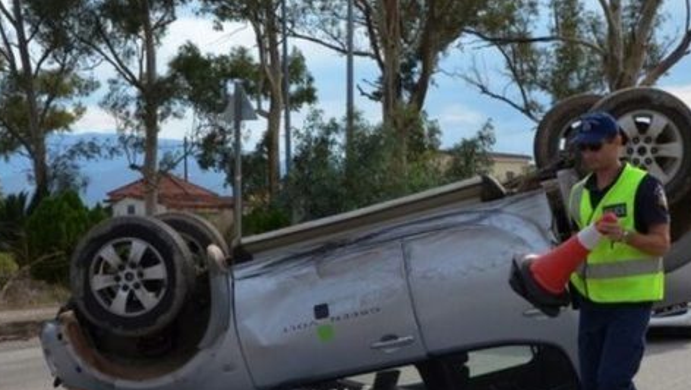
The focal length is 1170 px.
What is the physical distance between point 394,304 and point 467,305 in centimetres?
42

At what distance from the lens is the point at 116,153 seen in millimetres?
46147

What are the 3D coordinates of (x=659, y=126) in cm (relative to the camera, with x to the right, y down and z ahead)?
(187, -40, 701)

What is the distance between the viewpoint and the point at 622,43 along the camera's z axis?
33056 millimetres

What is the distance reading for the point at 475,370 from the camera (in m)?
6.77

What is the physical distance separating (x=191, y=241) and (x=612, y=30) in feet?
85.5

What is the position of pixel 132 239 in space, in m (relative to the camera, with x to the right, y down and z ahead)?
(-1.31, 0.27, 7.14)

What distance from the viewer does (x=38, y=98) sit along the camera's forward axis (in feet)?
162

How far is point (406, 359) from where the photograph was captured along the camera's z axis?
6.66m

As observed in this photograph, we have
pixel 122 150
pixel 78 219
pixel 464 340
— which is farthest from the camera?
pixel 122 150

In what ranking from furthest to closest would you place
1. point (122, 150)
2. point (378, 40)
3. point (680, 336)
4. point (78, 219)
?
1. point (122, 150)
2. point (378, 40)
3. point (78, 219)
4. point (680, 336)

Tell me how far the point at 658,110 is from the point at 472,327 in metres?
1.75

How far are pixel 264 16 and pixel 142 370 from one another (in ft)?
99.8

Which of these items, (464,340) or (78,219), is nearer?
(464,340)

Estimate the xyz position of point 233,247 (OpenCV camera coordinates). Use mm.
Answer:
(-709, 329, 7378)

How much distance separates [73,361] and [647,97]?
3852 millimetres

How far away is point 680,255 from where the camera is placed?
693cm

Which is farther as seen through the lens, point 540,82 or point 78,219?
point 540,82

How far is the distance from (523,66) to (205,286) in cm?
3931

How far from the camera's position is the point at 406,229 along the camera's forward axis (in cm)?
695

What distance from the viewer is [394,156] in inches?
909

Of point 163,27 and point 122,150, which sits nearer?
point 163,27

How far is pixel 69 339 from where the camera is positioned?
7.23 meters
